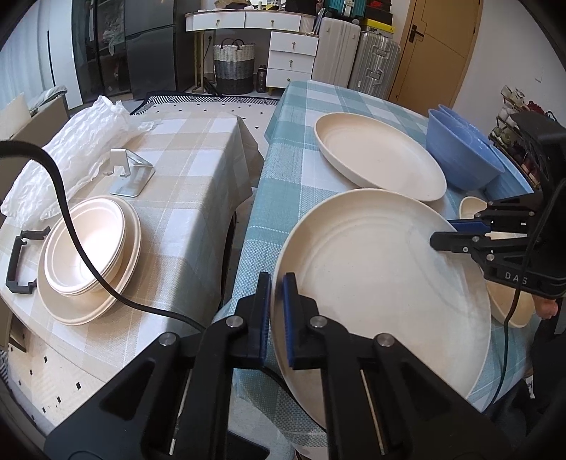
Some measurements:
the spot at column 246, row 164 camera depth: 638 mm
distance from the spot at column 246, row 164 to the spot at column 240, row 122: 130 mm
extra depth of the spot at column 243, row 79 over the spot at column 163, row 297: 1543 mm
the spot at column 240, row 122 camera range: 580 mm
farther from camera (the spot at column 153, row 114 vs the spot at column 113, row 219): the spot at column 153, row 114
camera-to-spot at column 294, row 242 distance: 146 mm
